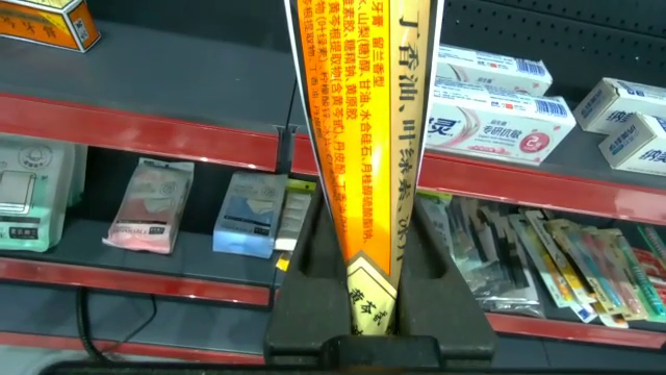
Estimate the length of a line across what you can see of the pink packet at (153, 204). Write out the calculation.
True span ≈ 11.7 cm
Edges: (125, 196), (181, 213)
Span in pixels = sqrt((181 - 125)^2 + (213 - 196)^2) = 59 px
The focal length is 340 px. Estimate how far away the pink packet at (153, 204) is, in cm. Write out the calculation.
Distance from the camera = focal length * true span / span in pixels = 340 * 11.7 / 59 = 67.4 cm
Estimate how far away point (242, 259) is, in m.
0.703
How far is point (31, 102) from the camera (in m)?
0.329
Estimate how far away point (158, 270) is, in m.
0.668
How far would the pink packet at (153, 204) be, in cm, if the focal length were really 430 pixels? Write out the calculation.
Distance from the camera = focal length * true span / span in pixels = 430 * 11.7 / 59 = 85.3 cm
